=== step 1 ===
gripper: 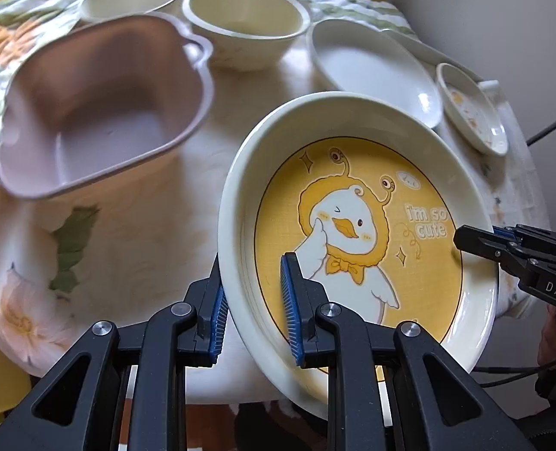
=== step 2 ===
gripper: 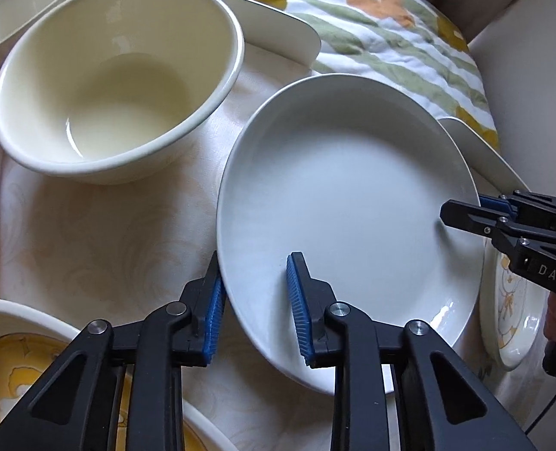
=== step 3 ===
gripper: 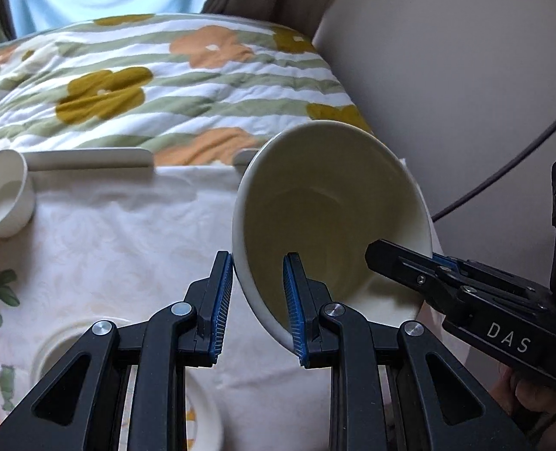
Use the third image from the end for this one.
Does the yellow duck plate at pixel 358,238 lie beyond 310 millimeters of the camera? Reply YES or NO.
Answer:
NO.
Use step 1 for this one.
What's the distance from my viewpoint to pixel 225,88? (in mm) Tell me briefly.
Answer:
211 millimeters or so.
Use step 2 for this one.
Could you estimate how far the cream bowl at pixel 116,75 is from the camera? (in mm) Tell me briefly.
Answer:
Depth: 114 millimeters.
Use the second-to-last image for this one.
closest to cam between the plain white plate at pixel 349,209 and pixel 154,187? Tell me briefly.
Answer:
The nearer one is pixel 154,187.
